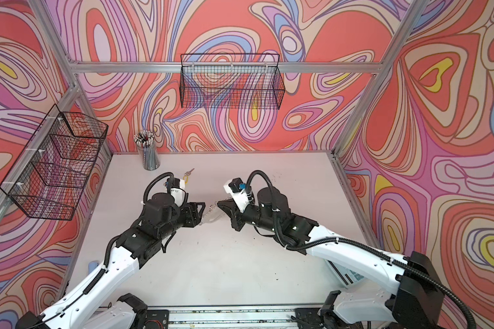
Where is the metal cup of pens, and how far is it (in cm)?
(145, 140), 103.6 cm
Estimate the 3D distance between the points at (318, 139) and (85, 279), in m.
1.177
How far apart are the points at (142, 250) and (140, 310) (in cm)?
23.9
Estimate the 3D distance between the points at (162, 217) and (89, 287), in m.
0.202
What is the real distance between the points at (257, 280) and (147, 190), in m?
0.535
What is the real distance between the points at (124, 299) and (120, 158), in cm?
78.1
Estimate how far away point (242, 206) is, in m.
0.665
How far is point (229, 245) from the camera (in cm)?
92.0
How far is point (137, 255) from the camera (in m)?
0.514
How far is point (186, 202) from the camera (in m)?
0.644
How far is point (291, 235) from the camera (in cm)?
56.4
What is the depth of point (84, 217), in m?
1.037
